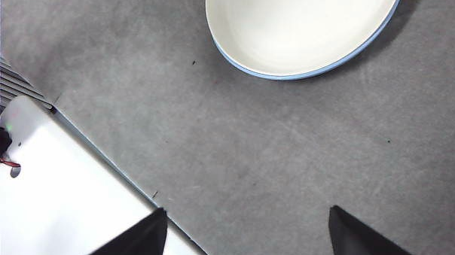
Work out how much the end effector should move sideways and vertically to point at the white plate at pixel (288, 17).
Move the gripper 44 millimetres right and 59 millimetres up.
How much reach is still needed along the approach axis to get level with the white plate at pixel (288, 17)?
282 millimetres more.
